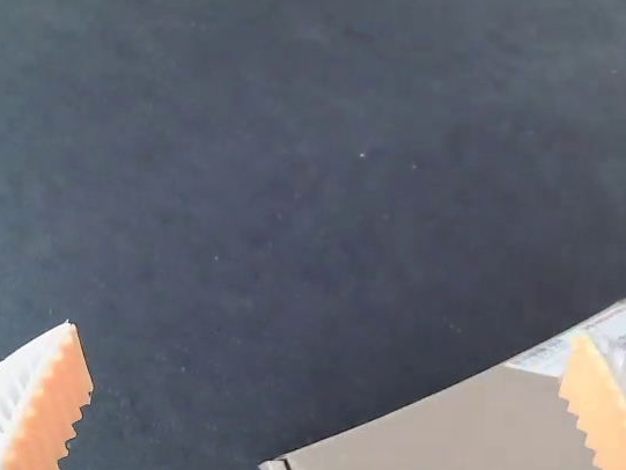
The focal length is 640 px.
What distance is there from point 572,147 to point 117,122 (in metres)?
0.301

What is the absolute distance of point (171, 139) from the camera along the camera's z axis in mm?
368

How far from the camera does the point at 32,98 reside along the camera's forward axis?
0.368m

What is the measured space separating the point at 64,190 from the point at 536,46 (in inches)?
13.76

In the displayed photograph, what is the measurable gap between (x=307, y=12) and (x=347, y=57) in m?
0.048

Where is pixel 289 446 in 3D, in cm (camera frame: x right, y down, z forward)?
(-1.2, 10.6, 30.7)

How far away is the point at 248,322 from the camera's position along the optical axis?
13.00 inches

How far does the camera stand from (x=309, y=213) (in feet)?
1.182

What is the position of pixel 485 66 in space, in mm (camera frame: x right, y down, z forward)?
(121, -119, 425)

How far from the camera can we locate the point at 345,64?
0.408 metres

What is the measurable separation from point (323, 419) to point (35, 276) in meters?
0.175

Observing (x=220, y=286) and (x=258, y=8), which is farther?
(x=258, y=8)

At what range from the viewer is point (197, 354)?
0.319 metres

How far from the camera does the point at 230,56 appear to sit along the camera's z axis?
15.70 inches

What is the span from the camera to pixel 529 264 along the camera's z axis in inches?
14.40

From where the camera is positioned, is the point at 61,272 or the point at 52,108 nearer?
the point at 61,272

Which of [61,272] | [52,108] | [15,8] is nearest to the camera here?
[61,272]

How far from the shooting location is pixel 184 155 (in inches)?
14.37

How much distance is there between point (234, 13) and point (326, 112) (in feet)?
0.339

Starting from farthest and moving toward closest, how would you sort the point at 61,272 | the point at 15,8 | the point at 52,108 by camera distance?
the point at 15,8 → the point at 52,108 → the point at 61,272

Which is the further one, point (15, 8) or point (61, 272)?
point (15, 8)

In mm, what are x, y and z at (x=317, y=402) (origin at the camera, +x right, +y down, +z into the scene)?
(2, 85, 318)

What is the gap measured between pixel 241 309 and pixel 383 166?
0.122 m
